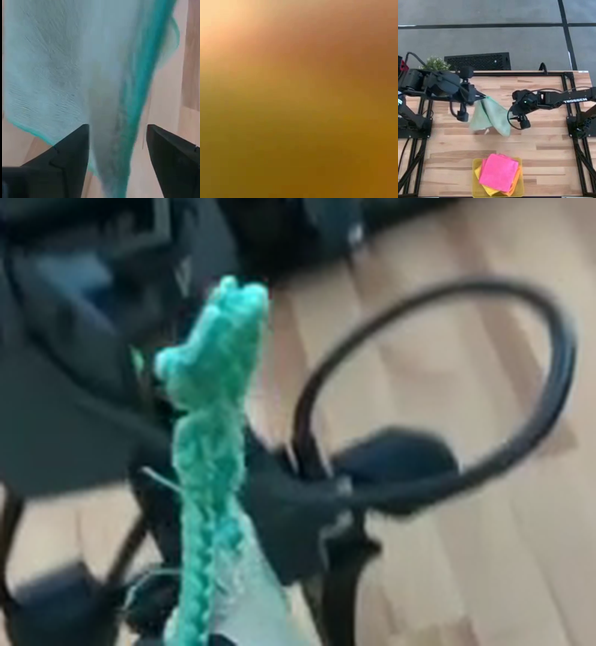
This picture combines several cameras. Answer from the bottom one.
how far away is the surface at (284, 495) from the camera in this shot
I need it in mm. 343 mm
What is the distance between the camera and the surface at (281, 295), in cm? 72.6 cm
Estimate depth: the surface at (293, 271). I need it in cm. 73.1 cm
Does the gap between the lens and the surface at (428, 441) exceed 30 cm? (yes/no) yes
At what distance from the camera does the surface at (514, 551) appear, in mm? 576 mm
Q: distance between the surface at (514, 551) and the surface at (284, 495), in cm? 26.8 cm
